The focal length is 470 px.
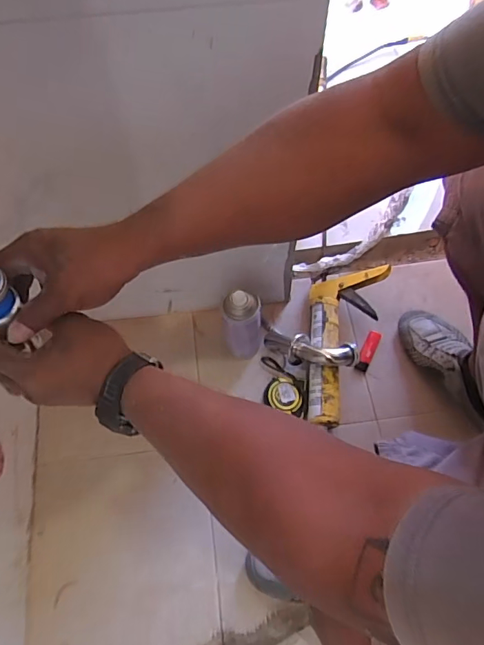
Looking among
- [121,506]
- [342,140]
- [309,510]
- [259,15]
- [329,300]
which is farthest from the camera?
[329,300]

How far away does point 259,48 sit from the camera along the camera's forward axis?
1.547 feet

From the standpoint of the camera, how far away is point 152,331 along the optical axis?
91.0 cm

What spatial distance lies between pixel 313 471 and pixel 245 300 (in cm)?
47.5

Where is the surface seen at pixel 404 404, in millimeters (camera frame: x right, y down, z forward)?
(294, 148, 854)

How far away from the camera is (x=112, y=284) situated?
0.402 meters

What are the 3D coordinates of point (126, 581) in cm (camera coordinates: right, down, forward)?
(-18.2, 41.0, 74.5)

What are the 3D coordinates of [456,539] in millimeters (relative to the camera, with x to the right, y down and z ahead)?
(97, 98, 213)

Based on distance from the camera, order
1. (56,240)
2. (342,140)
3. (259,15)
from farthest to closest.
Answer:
1. (259,15)
2. (56,240)
3. (342,140)

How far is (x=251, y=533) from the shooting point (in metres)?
0.285

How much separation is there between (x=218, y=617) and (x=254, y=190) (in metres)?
0.649

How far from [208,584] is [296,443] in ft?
1.814

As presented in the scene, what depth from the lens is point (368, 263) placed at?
98.0cm

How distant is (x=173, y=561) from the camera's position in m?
0.759

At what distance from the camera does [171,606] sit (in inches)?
28.61

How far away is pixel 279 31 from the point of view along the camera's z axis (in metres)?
0.456

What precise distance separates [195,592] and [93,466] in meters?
0.260

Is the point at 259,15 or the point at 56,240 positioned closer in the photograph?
the point at 56,240

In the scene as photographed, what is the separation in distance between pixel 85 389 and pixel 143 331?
0.478 metres

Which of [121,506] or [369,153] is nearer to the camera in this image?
[369,153]

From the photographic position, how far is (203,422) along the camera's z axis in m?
0.337

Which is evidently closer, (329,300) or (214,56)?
(214,56)
